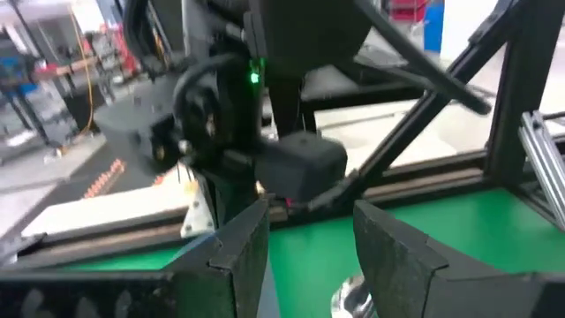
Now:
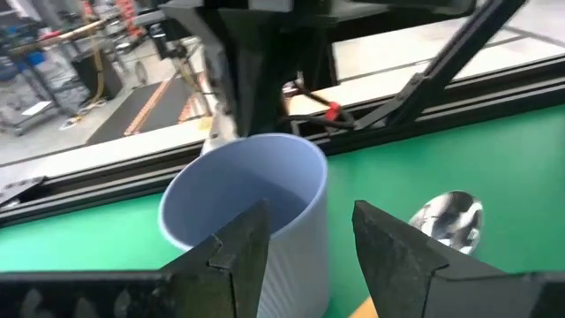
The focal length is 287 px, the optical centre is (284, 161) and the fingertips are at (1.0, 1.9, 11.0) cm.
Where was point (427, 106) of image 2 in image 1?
[368, 188]
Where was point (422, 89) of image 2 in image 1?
[359, 181]
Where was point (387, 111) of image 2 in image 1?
[332, 196]
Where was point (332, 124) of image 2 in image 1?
[289, 205]
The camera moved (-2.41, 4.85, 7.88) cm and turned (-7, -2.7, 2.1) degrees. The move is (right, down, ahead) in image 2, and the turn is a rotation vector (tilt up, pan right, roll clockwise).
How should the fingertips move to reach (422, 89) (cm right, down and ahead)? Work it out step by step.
Match in image 1: (359, 181)
Lens distortion: small
Without the rotation = (359, 181) rotated by (7, 2.7, -2.1) degrees = (374, 143)
Parallax in y = 143 - 89 = 54 px
Pixels from centre = 143 - 161 = -18 px
Depth = (focal length × move down - pixels from centre × move ahead) / parallax = (287 × 4.85 - (-18) × 7.88) / 54 = (1391.95 - (-141.84)) / 54 = 1533.79 / 54 = 28.4 cm
Right of the camera = (x - centre x) × depth / focal length = (422 - 284) × 28.4 / 287 = 13.7 cm
Down from the camera = (y - centre y) × depth / focal length = (89 - 161) × 28.4 / 287 = -7.1 cm
From the fingertips = (right, down, depth) - fingertips = (13.7, -7.1, 28.4) - (1.0, 1.9, 11.0) = (12.7, -9.0, 17.4) cm
Is that point where the fingertips would close? no
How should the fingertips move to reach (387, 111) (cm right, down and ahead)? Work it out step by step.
Match in image 1: (332, 196)
Lens distortion: small
Without the rotation = (332, 196) rotated by (7, 2.7, -2.1) degrees = (346, 159)
Parallax in y = 159 - 111 = 48 px
Pixels from centre = 159 - 161 = -2 px
Depth = (focal length × move down - pixels from centre × move ahead) / parallax = (287 × 4.85 - (-2) × 7.88) / 48 = (1391.95 - (-15.76)) / 48 = 1407.71 / 48 = 29.3 cm
Right of the camera = (x - centre x) × depth / focal length = (387 - 284) × 29.3 / 287 = 10.5 cm
Down from the camera = (y - centre y) × depth / focal length = (111 - 161) × 29.3 / 287 = -5.1 cm
From the fingertips = (right, down, depth) - fingertips = (10.5, -5.1, 29.3) - (1.0, 1.9, 11.0) = (9.5, -7.0, 18.3) cm
Is that point where the fingertips would close? no
